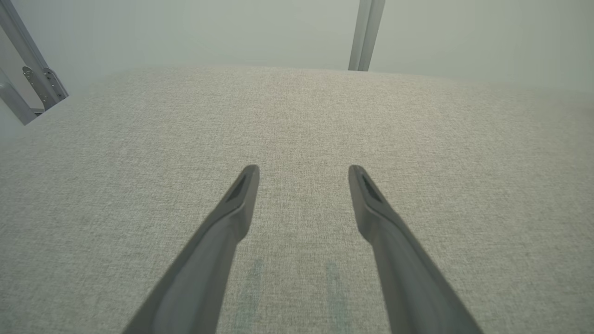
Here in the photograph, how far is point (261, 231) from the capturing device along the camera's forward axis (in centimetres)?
16.0

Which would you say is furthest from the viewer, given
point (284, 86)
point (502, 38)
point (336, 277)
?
point (502, 38)

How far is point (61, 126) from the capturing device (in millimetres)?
246

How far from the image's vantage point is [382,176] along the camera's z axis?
0.199 meters

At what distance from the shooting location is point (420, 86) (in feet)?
1.149

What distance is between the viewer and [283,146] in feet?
0.731

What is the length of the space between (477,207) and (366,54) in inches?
24.93

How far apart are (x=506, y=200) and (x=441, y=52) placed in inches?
26.38

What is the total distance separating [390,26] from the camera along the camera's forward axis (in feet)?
2.105

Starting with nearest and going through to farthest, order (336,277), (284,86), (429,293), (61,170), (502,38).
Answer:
(429,293)
(336,277)
(61,170)
(284,86)
(502,38)

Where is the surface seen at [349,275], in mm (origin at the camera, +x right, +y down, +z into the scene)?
(32, 76, 142)

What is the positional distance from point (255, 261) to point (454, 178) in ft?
0.601

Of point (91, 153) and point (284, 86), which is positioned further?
point (284, 86)

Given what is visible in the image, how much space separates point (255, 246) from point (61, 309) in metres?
0.119

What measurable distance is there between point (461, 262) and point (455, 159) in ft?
0.348

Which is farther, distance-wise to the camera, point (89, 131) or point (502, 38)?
point (502, 38)

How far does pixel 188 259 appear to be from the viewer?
6.1 centimetres

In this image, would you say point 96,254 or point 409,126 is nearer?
point 96,254

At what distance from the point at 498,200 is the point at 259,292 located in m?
0.204

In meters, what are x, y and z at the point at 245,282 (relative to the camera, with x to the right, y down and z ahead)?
(-0.033, 0.078, 0.137)

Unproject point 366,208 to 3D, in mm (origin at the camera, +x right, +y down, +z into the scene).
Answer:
(24, 18, 79)

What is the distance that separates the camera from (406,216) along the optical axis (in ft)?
0.562

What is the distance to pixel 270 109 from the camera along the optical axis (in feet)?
0.895
